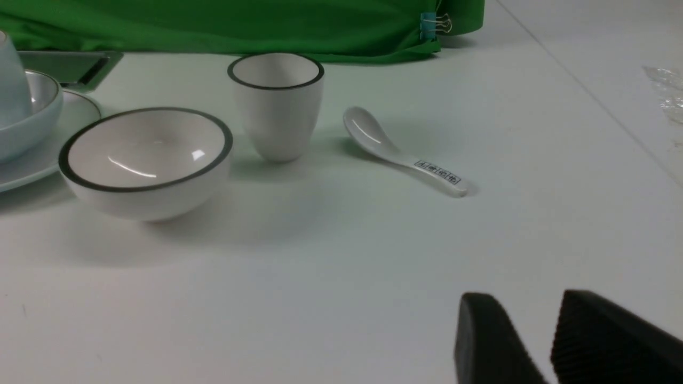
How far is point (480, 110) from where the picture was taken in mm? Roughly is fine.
Close to 517 millimeters.
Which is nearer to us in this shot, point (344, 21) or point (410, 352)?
Point (410, 352) is closer to the camera.
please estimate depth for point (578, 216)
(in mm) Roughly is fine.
379 millimeters.
